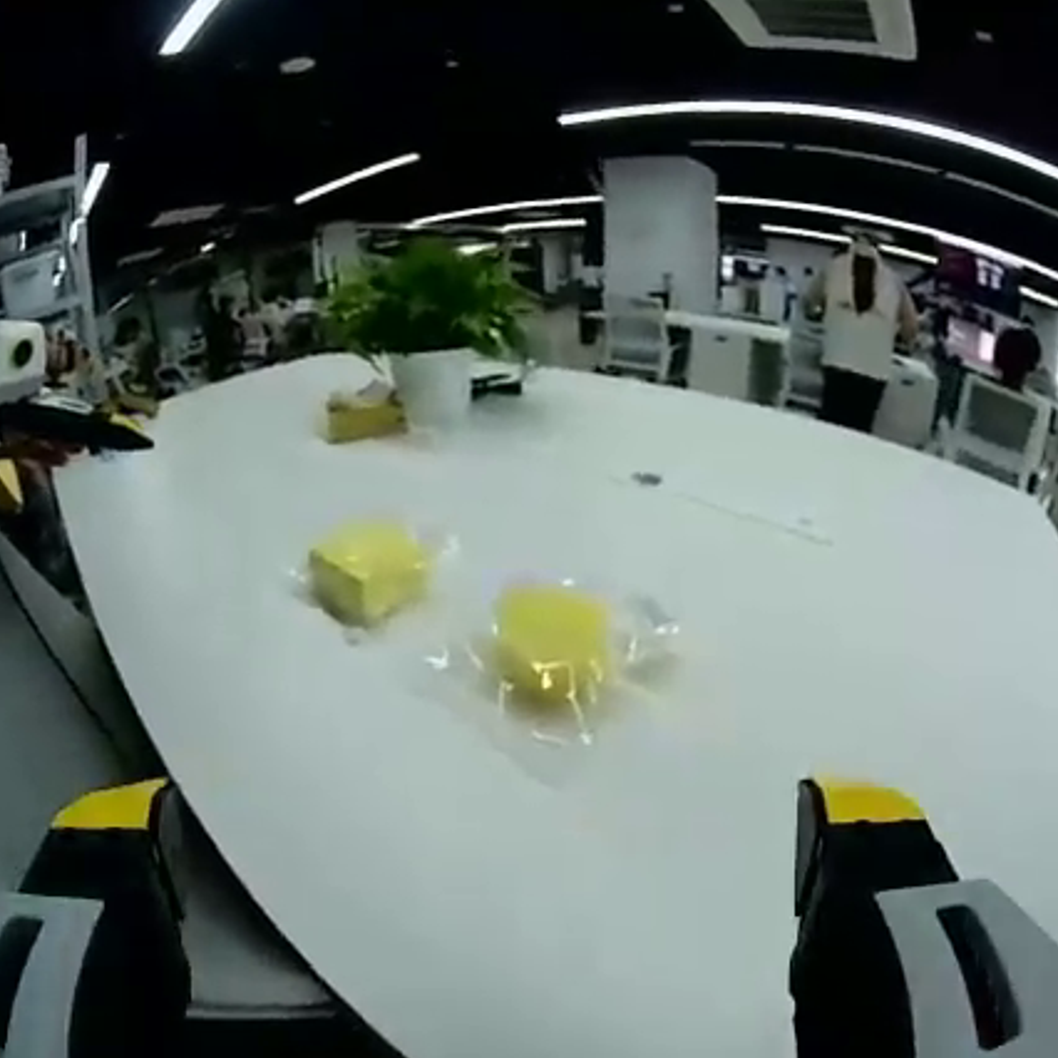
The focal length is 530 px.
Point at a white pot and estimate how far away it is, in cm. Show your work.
Pixel: (428, 381)
Edges: (399, 394), (471, 386)
Apparent size = √((471 − 399)² + (394 − 386)²) = 72 px
Actual size ≈ 12.6 cm
Distance from the camera = focal length × actual size ÷ apparent size = 530 × 12.6 ÷ 72 = 92.8 cm
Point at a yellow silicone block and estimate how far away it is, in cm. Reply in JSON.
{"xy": [368, 567], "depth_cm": 40.3}
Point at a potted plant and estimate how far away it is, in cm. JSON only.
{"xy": [435, 306], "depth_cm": 78.0}
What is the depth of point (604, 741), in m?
0.296
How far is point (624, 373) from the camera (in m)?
3.321
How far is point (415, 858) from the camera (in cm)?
23.3
